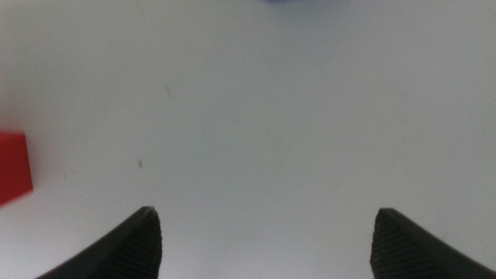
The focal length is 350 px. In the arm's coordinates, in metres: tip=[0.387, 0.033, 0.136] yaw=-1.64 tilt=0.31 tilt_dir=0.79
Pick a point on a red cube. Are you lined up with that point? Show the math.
Red cube: pixel (16, 183)
Where the gripper would land: (299, 163)
Error right in the picture ~ -0.226 m
Error up in the picture ~ -0.027 m
Picture right, in the arm's axes = (cos(yaw), sin(yaw)) = (cos(-1.64), sin(-1.64)) = (-0.069, -0.998)
Picture up, in the arm's axes = (-sin(yaw), cos(yaw)) = (0.998, -0.069)
Move = error right * picture right + error up * picture up = -0.226 * (-0.069, -0.998) + (-0.027) * (0.998, -0.069) = (-0.011, 0.227) m
Target = tip + move = (0.387, 0.033) + (-0.011, 0.227) = (0.376, 0.260) m
Length of the move = sqrt((-0.011)**2 + 0.227**2) = 0.227 m
Lined up (within 0.02 m)? 0.227 >= 0.02, so no
